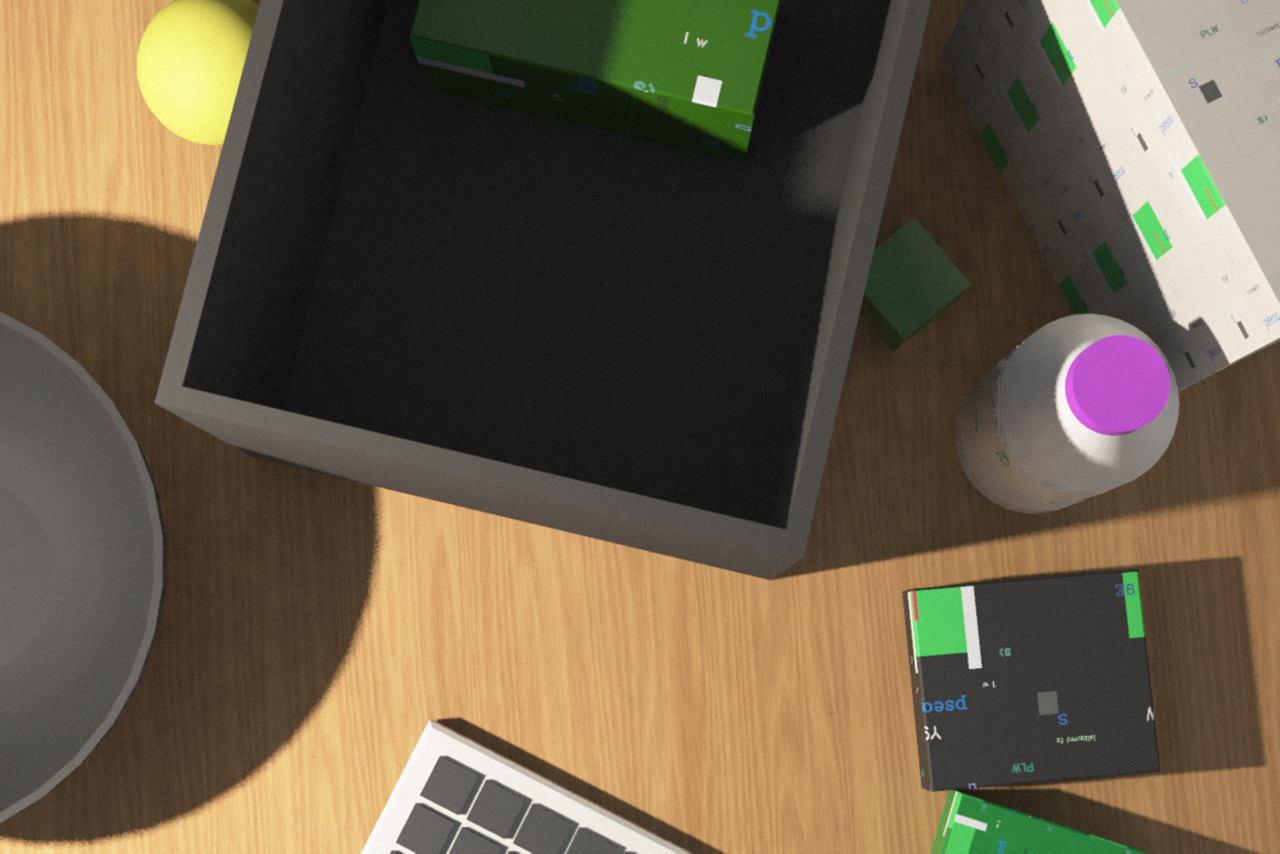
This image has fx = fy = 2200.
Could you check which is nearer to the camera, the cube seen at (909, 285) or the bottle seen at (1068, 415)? It's the bottle.
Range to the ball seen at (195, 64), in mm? Around 790 millimetres.
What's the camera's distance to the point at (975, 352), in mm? It's about 835 millimetres away.
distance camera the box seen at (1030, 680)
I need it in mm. Maybe 792 millimetres.
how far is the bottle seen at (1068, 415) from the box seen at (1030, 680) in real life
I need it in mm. About 135 millimetres apart.
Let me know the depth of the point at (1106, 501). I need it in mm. It's roughly 828 millimetres from the lens.
